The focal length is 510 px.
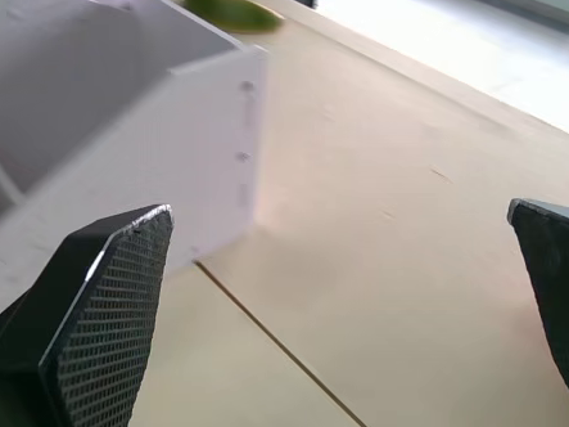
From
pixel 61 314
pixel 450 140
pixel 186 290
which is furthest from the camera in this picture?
pixel 450 140

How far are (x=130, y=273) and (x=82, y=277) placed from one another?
0.042 ft

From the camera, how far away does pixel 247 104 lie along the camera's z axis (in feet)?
0.917

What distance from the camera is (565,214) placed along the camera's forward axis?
0.086 metres

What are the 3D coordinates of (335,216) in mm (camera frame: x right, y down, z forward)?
(37, 2, 367)

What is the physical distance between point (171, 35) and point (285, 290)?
6.72 inches

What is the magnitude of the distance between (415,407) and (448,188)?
0.194 metres

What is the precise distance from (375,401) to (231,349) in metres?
0.081

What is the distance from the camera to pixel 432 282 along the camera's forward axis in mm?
327

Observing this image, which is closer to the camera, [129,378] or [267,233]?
[129,378]

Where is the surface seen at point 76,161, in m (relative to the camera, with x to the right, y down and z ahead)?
(-0.092, -0.023, 0.223)

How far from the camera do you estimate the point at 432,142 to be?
1.480ft

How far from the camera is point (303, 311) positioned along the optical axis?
30.4 cm

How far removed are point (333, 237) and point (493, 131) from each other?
0.743 ft

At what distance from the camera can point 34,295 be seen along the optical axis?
67mm

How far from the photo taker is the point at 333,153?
0.423m

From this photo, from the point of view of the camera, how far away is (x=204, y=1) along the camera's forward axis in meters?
0.597

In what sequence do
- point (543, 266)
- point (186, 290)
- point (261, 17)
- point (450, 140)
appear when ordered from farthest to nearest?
point (261, 17) → point (450, 140) → point (186, 290) → point (543, 266)

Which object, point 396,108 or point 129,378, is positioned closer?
point 129,378

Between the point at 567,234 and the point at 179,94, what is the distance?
0.196 metres

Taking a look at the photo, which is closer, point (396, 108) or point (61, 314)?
point (61, 314)

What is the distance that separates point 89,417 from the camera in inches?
2.62

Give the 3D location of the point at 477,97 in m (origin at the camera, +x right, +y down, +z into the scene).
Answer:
(0.202, -0.122, 0.517)
